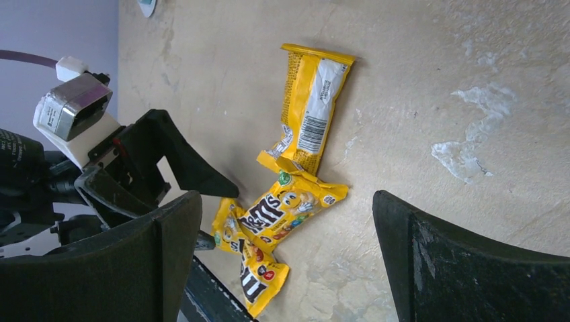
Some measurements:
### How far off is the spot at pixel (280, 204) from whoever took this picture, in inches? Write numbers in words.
Ten inches.

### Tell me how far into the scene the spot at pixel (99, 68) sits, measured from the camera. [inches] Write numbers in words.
Twenty-seven inches.

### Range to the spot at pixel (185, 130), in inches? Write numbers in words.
Eighteen inches.

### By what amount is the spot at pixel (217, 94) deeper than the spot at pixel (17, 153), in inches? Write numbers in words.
Five inches.

